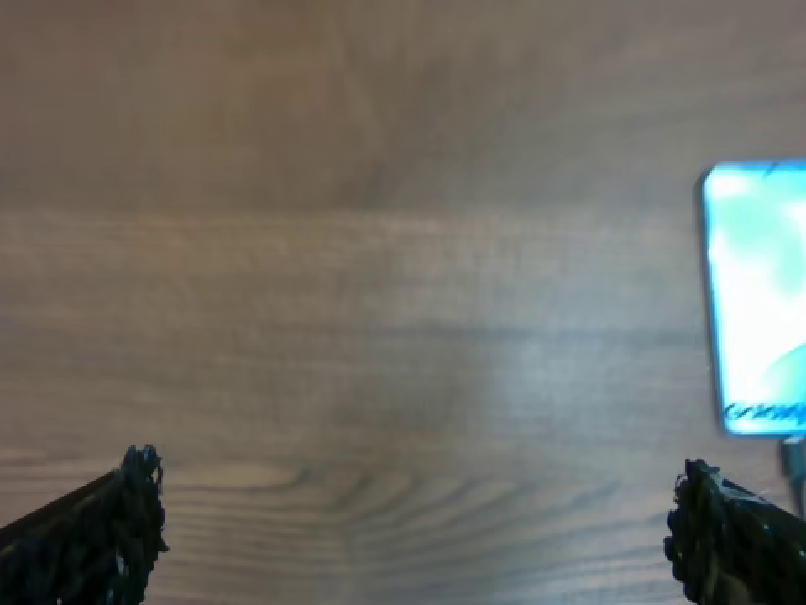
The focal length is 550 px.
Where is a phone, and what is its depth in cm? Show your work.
Location: (790, 375)
Edges: (771, 161), (796, 434)
Size in the image = √((796 − 771)² + (434 − 161)²) = 274 px
Physical size ≈ 15.9 cm
Depth = focal length × physical size / size in the image = 550 × 15.9 / 274 = 31.9 cm
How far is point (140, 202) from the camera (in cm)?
37.7
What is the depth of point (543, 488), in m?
0.316
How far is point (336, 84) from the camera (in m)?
0.374
